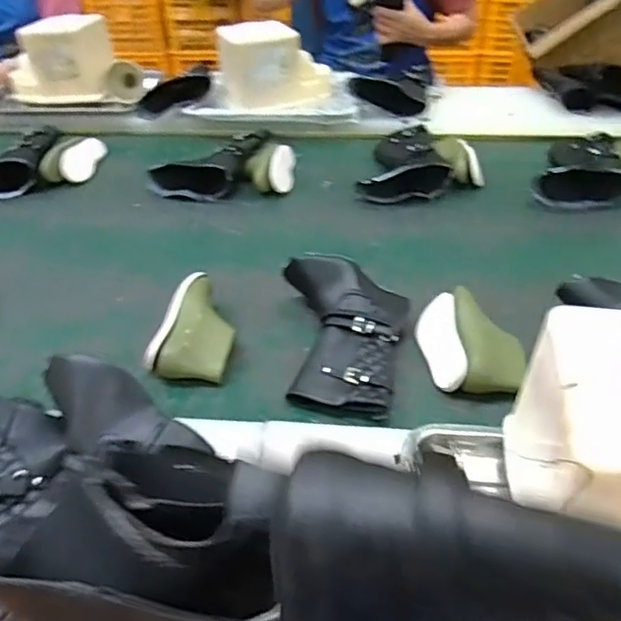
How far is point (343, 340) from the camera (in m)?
0.69
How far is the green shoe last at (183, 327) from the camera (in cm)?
75.0
